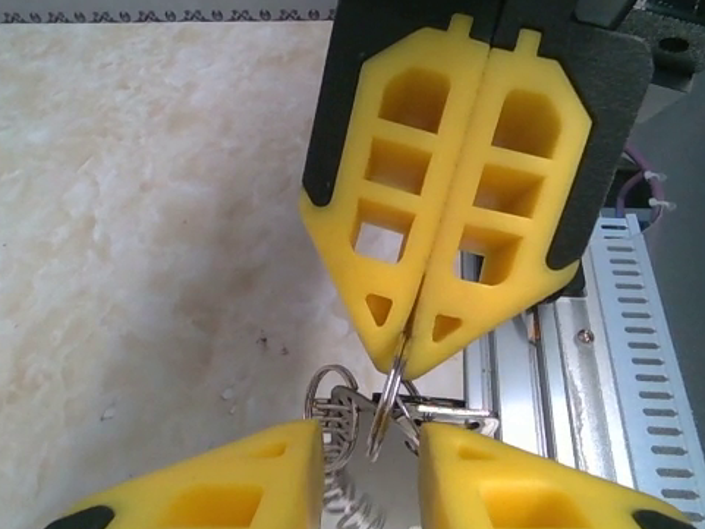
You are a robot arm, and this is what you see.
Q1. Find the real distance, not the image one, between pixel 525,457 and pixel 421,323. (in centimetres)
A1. Approximately 3.3cm.

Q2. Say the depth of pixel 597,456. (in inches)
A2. Approximately 12.6in.

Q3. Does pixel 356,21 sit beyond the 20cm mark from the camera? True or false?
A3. False.

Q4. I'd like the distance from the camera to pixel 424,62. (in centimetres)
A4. Approximately 9.4cm.

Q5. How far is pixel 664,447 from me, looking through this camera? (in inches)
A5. Approximately 12.6in.

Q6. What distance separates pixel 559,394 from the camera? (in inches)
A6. Approximately 13.5in.

